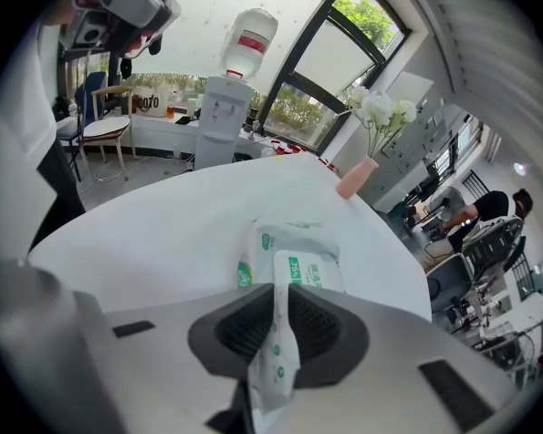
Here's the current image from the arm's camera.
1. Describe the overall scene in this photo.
The photo shows a bright indoor room seen through a wide-angle camera, with a gripper in front of a white table. A soft plastic packet lies at the gripper's jaws, and flowers in a pink vase stand near the table's edge. Behind the table are windows with greenery outside, and a person is seated off to the right.
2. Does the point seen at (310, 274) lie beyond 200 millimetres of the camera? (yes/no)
No.
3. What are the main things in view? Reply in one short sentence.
There is a gripper, a white table, a white and green plastic packet, a pink vase of white flowers, a water dispenser, chairs, windows and a seated person.
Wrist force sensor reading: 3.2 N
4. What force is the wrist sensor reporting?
3.2 N
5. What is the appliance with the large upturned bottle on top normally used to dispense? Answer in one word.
Water
